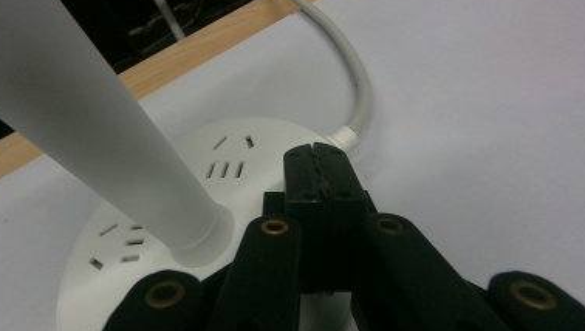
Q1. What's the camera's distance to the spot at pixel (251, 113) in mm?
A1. 197

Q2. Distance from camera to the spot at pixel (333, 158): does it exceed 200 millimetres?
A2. No

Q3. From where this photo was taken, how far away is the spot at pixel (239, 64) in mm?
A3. 232

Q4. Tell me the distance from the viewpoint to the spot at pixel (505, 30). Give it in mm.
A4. 184

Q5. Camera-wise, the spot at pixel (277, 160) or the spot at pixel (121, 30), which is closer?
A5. spot at pixel (277, 160)

